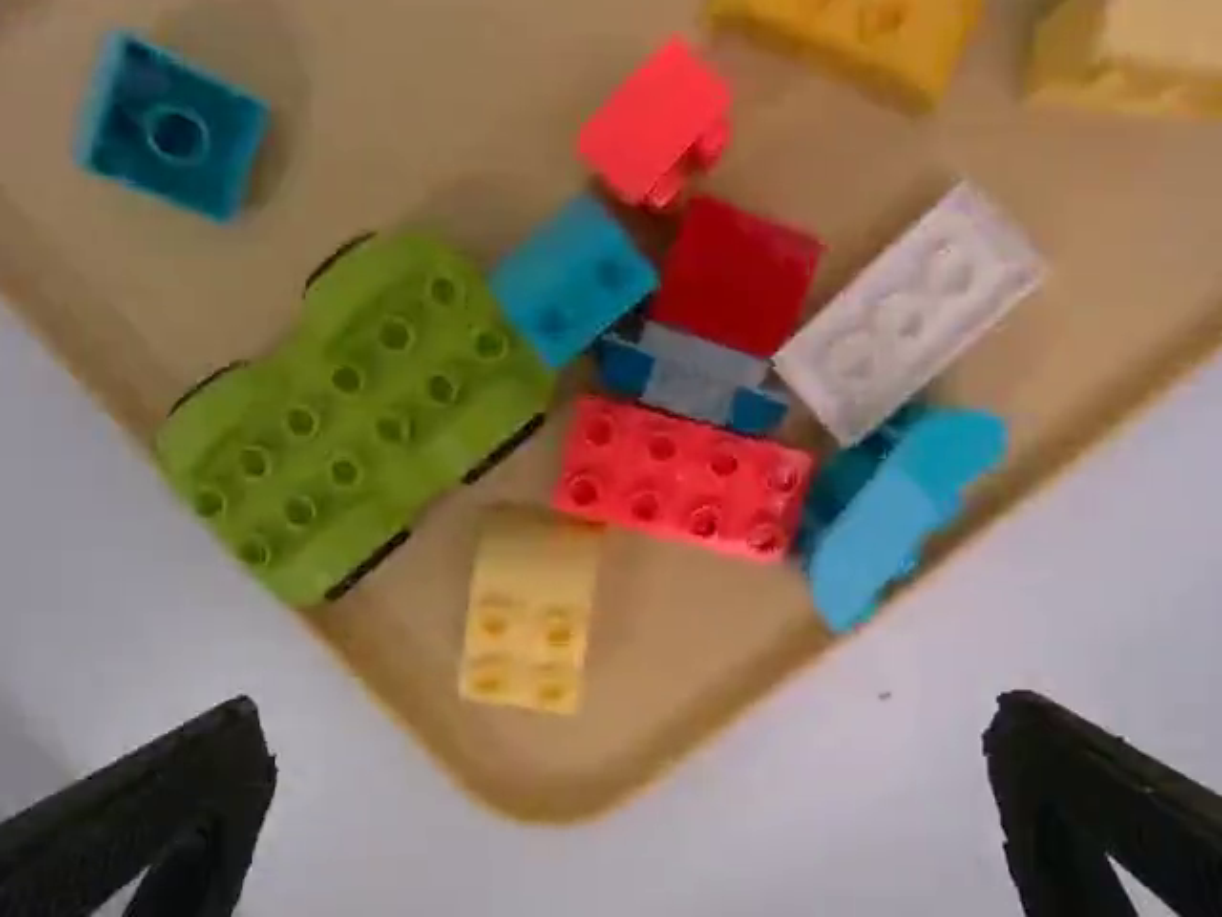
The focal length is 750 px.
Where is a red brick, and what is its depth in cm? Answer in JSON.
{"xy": [682, 482], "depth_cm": 19.5}
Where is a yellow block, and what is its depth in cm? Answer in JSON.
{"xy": [529, 621], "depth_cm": 19.5}
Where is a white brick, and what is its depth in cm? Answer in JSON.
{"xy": [911, 316], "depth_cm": 18.5}
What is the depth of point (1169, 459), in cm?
20.7
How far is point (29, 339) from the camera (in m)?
0.207
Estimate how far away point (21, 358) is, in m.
0.207
